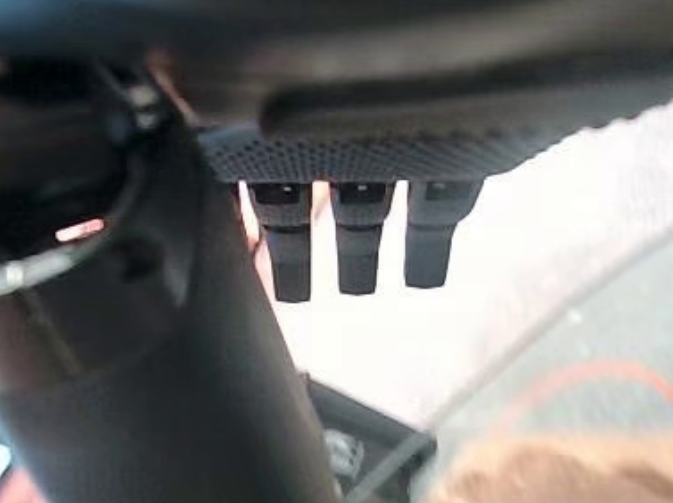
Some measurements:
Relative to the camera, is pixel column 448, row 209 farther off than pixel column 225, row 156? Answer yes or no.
Yes
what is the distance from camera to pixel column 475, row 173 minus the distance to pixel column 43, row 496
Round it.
Roughly 2 centimetres
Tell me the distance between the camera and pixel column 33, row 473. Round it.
Roughly 6 centimetres
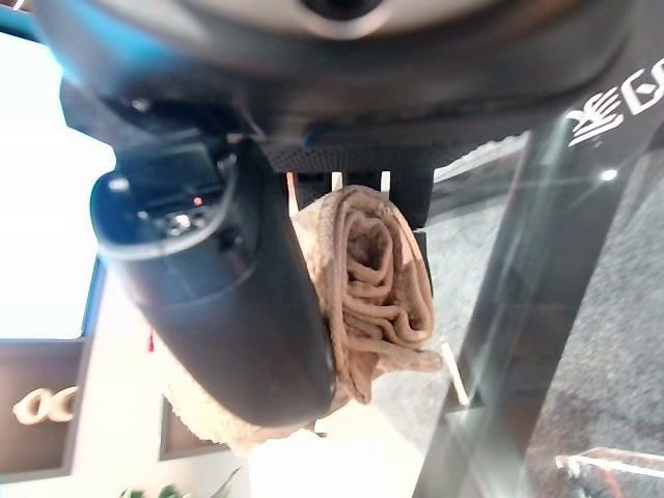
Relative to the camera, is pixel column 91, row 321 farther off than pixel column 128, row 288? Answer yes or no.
Yes
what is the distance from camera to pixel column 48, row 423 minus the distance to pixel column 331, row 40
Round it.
Roughly 96 centimetres
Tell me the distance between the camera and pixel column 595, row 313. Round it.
Roughly 17 centimetres
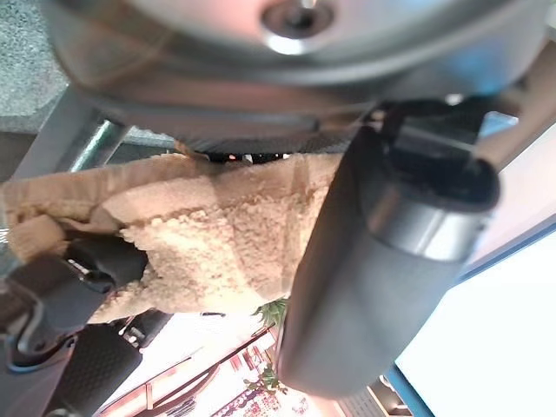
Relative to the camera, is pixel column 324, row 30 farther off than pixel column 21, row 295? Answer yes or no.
No
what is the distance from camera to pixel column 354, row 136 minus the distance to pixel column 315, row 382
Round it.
Roughly -3 centimetres
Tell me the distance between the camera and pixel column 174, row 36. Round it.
Roughly 4 centimetres
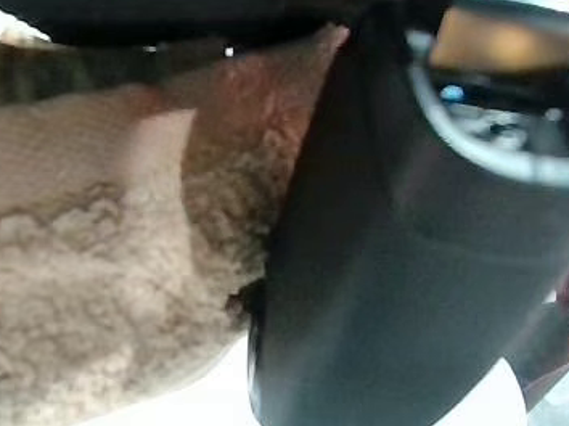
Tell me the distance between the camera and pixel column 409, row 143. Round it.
Roughly 5 centimetres
